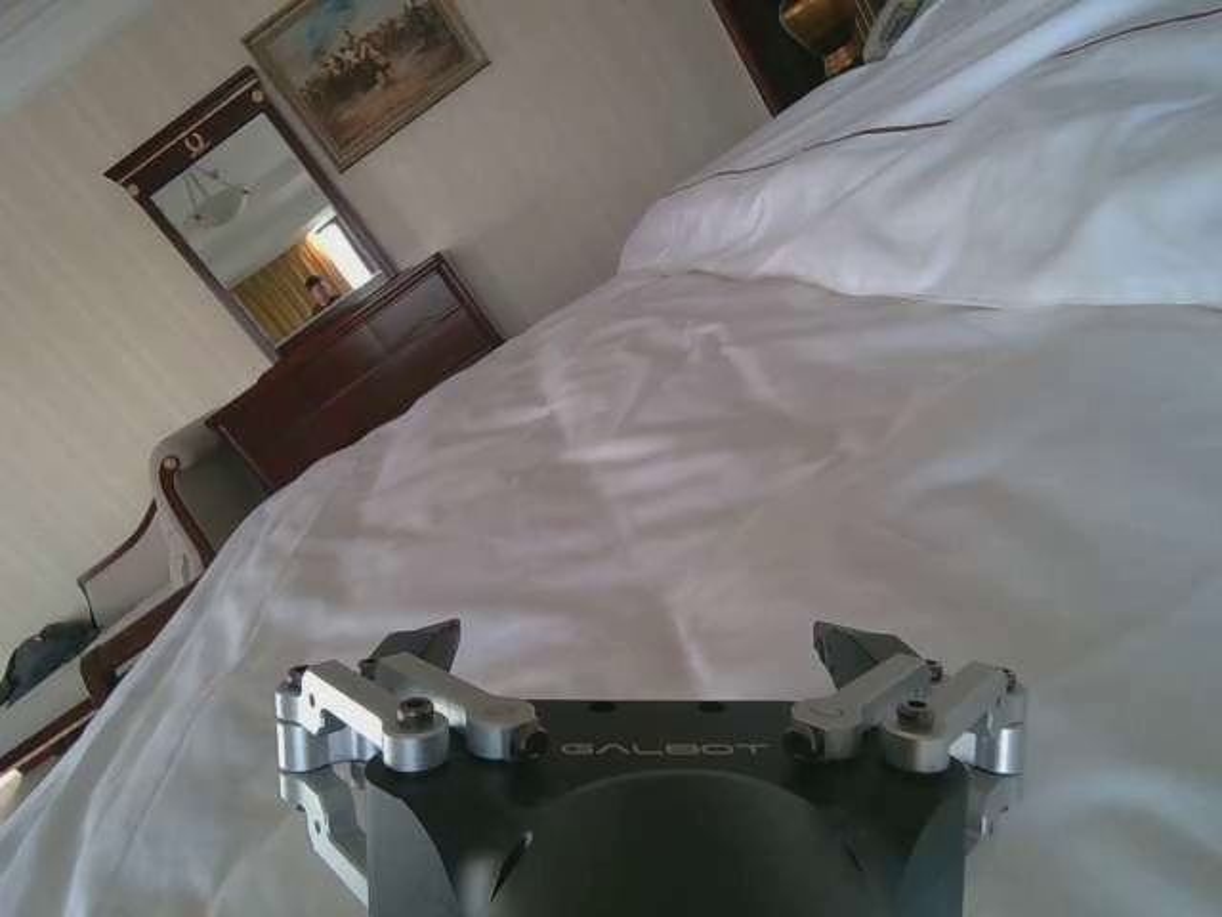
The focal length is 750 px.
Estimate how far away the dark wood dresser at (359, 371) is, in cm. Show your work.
Physical size ≈ 114.6 cm
Edges: (241, 454), (470, 295)
Apparent size = √((470 - 241)² + (454 - 295)²) = 279 px
Distance = focal length × physical size / apparent size = 750 × 114.6 / 279 = 308.1 cm
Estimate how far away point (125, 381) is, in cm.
332.8
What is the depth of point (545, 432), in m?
0.777
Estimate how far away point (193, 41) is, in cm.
300.3
